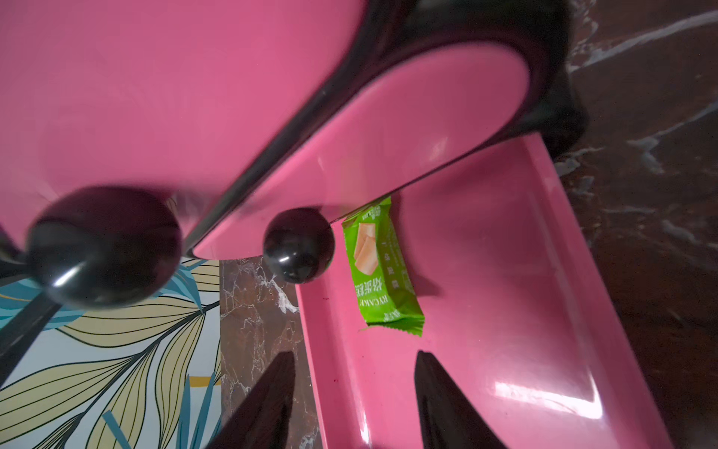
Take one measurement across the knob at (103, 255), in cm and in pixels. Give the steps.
Real size ≈ 2.9 cm
Edge pixels: (101, 186), (105, 309)
Apparent size = √((105 − 101)² + (309 − 186)²) = 123 px
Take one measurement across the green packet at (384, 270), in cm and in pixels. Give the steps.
Real size ≈ 3.7 cm
Edge pixels: (353, 280), (405, 265)
Apparent size = √((405 − 353)² + (280 − 265)²) = 54 px
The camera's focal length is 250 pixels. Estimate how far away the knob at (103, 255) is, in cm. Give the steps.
Depth = focal length × real size ÷ apparent size = 250 × 2.9 ÷ 123 = 5.9 cm
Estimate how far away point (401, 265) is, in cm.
15.7
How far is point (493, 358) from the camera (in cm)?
12.9
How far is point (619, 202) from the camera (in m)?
0.107
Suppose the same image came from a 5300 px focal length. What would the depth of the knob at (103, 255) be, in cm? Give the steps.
Depth = focal length × real size ÷ apparent size = 5300 × 2.9 ÷ 123 = 125.0 cm
